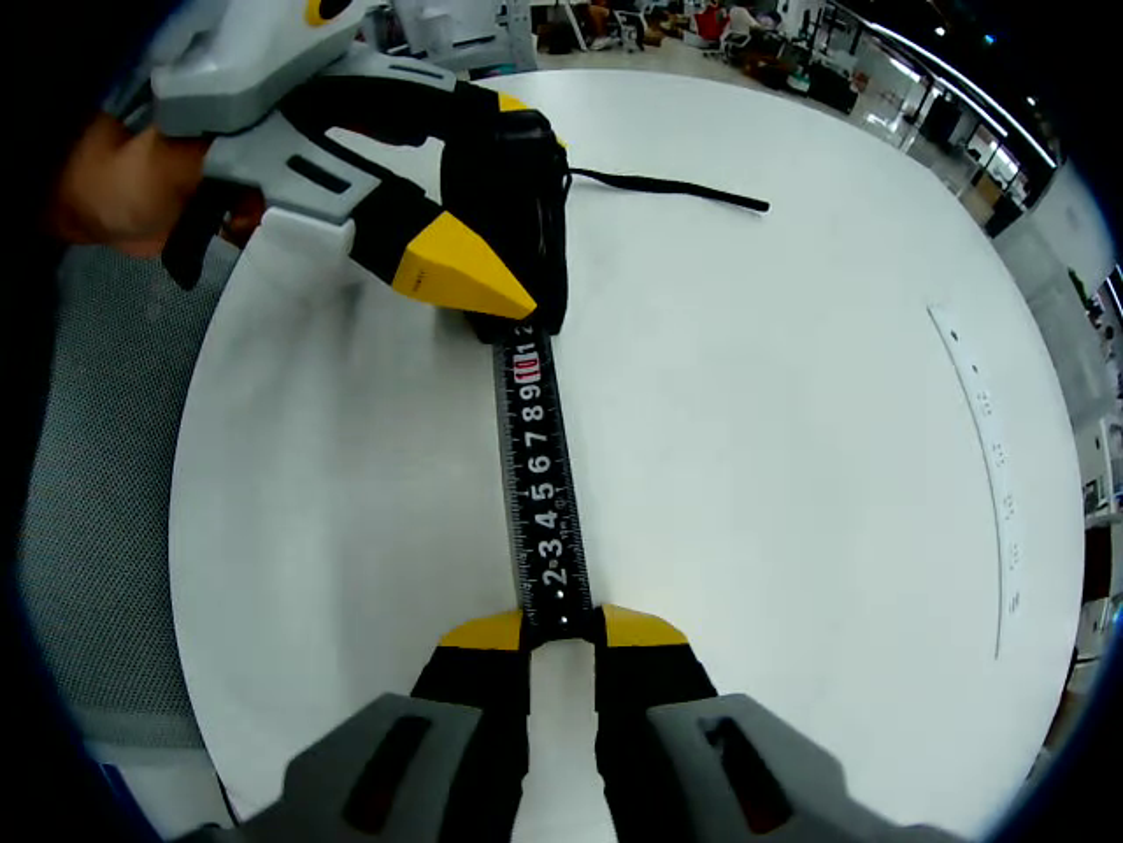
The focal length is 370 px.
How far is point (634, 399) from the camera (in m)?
0.153
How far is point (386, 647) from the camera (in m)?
0.121
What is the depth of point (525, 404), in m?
0.137
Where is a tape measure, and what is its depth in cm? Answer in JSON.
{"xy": [544, 522], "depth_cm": 12.4}
